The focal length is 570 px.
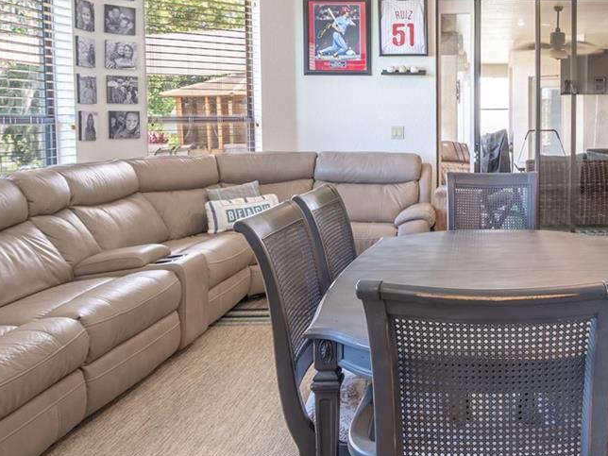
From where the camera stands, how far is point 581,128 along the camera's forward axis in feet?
15.2

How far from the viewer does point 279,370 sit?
62.8 inches

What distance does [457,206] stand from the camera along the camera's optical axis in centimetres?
279

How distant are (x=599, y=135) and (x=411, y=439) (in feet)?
14.6

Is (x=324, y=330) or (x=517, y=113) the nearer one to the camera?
(x=324, y=330)

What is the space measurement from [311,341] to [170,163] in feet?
10.5

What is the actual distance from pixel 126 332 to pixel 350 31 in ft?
10.2

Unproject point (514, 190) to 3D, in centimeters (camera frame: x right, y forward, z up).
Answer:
(105, 268, 18)

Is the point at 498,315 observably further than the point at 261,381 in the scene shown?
No

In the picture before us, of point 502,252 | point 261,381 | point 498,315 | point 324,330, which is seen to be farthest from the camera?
point 261,381

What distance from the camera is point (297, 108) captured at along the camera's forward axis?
16.8 feet

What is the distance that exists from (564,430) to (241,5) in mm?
4546

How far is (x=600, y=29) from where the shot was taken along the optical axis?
4366mm

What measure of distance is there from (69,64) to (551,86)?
3673mm

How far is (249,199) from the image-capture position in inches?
174

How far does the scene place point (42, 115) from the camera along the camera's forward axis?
4.06 meters

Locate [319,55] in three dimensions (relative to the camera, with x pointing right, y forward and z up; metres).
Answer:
(0.17, 4.95, 1.52)

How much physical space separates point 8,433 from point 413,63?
369 centimetres

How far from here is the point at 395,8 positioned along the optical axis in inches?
184

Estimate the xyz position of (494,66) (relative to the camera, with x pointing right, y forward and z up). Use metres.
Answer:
(1.69, 4.70, 1.44)

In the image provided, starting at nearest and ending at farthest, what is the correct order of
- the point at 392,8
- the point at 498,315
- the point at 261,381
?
the point at 498,315
the point at 261,381
the point at 392,8

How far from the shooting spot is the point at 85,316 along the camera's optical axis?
2.69m

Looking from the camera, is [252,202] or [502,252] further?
[252,202]
